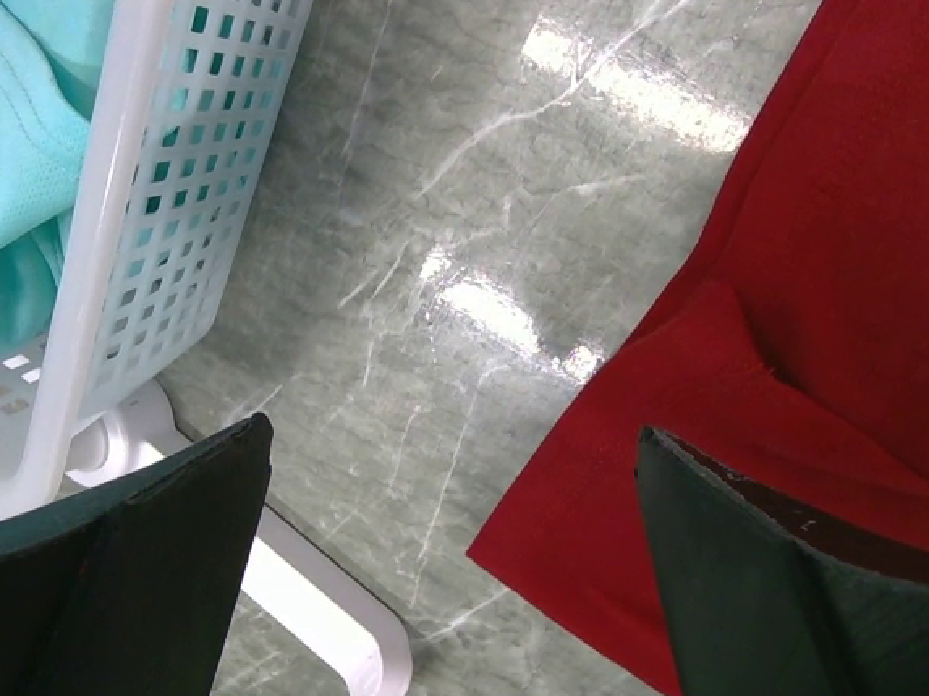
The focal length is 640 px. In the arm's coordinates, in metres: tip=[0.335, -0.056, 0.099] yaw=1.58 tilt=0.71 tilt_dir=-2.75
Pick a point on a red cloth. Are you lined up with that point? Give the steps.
Red cloth: at (819, 348)
Spot straight below the gripper: (538, 356)
Error right in the image ≈ 0.091 m
Error up in the image ≈ 0.011 m
Image right, in the arm's axes = (cos(yaw), sin(yaw)) = (cos(1.58), sin(1.58)) = (-0.009, 1.000)
Image up, in the arm's axes = (-sin(yaw), cos(yaw)) = (-1.000, -0.009)
Move = error right × image right + error up × image up = 0.091 × (-0.009, 1.000) + 0.011 × (-1.000, -0.009) = (-0.012, 0.091) m
Target = tip + move = (0.335, -0.056) + (-0.012, 0.091) = (0.323, 0.035) m
Length of the move = √((-0.012)² + 0.091²) = 0.092 m
Lined up (within 0.02 m)? 0.092 ≥ 0.02, so no
